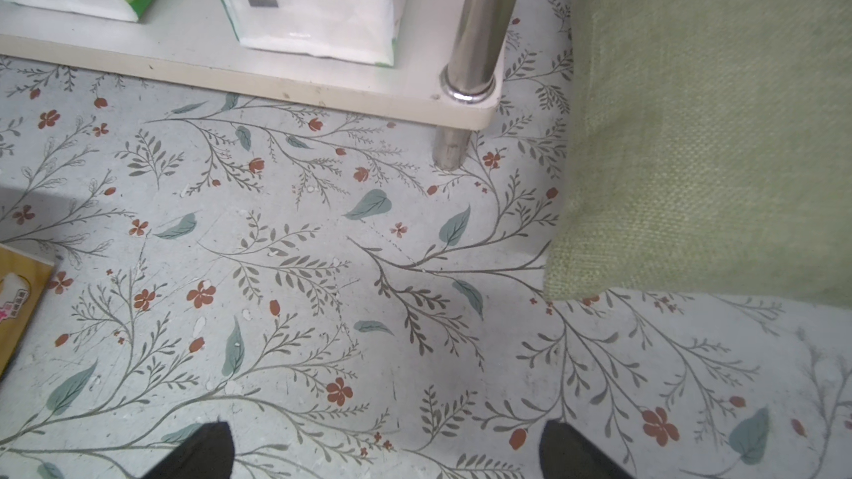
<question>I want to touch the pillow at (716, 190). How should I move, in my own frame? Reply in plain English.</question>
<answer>Along the gripper's own axes, the pillow is offset from the fingertips by 126 mm to the right, 51 mm up and 63 mm forward.</answer>
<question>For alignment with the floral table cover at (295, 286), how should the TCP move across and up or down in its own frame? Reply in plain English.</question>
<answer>To center the floral table cover at (295, 286) on the tool axis, the gripper moves 60 mm to the left and 26 mm down.</answer>
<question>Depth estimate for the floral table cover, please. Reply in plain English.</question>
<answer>The camera sees the floral table cover at a depth of 218 mm.</answer>
